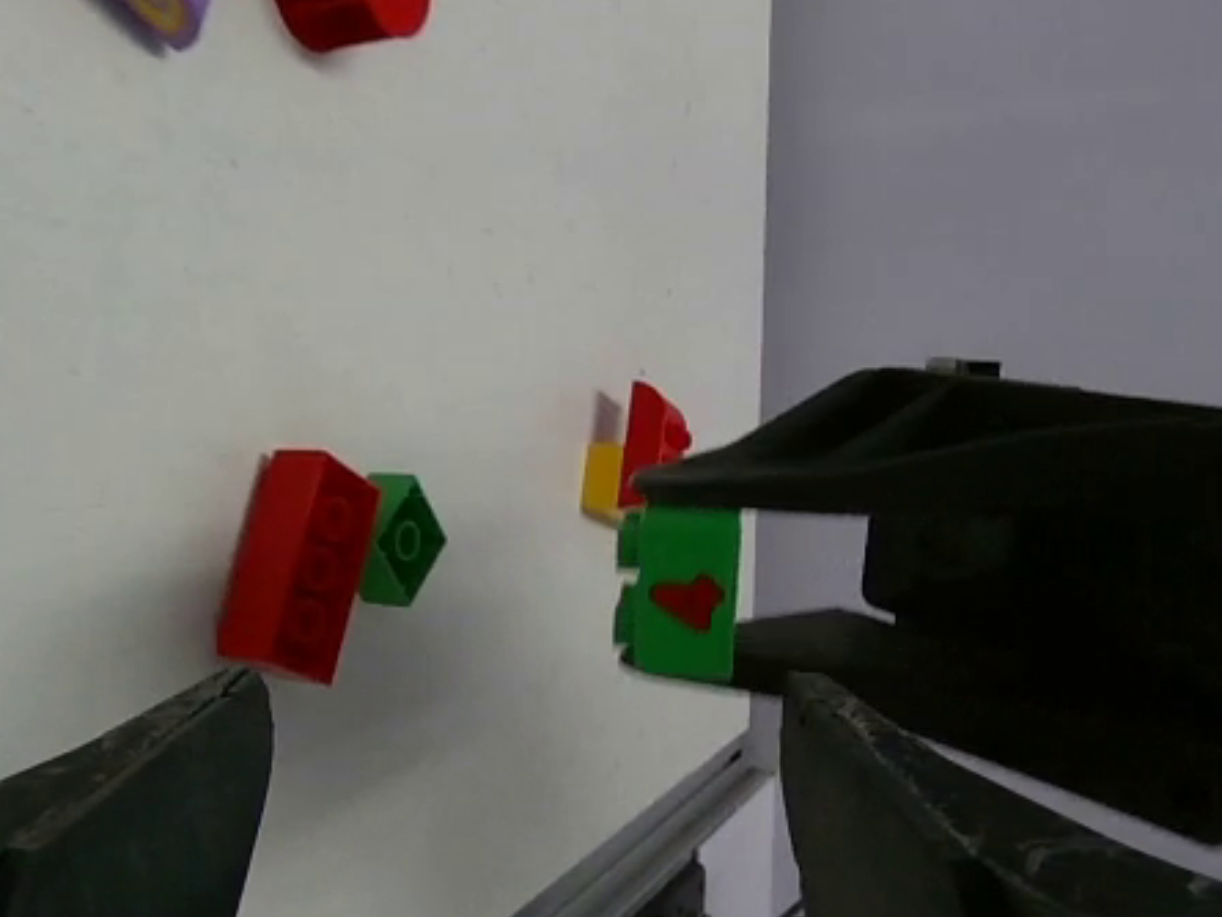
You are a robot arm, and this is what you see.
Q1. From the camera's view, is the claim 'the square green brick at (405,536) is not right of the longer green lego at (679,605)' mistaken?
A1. No.

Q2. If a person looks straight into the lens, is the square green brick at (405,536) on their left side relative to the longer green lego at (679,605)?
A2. No.

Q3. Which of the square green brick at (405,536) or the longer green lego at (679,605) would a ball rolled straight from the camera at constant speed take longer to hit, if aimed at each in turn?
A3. The square green brick.

